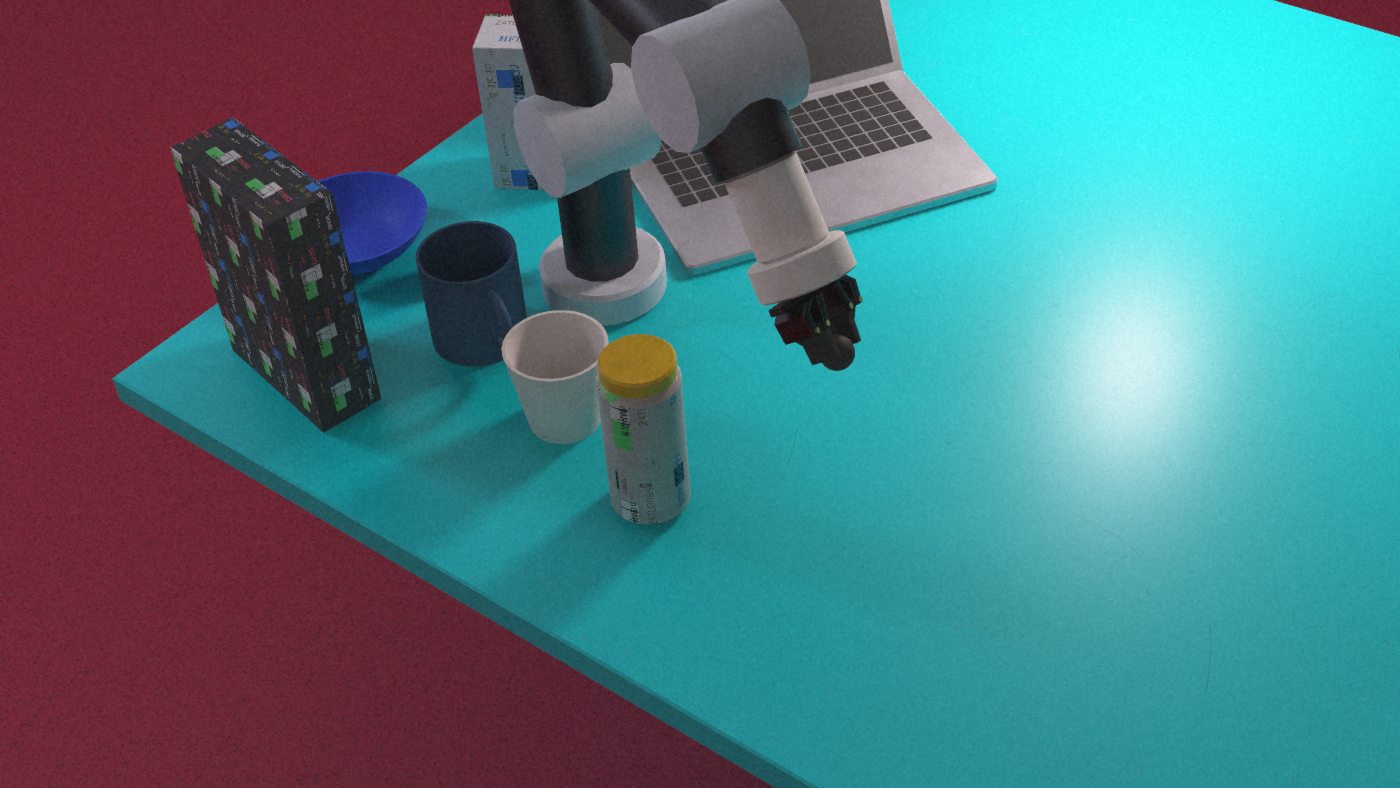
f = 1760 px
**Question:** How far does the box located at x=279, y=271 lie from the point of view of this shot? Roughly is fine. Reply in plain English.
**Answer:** Roughly 4 ft from the viewpoint.

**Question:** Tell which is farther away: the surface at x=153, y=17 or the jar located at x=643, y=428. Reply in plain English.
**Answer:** Farther: the surface at x=153, y=17

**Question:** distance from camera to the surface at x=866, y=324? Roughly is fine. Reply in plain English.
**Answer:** That's 5 ft.

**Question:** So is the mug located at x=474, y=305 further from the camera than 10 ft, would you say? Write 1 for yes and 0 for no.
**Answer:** 0

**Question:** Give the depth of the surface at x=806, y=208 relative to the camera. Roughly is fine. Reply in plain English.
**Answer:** Around 4 ft.

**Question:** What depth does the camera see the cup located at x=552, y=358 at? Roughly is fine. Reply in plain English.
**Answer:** I'd estimate 5 ft.

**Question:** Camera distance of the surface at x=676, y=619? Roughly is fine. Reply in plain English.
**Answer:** Estimated at 4 ft.

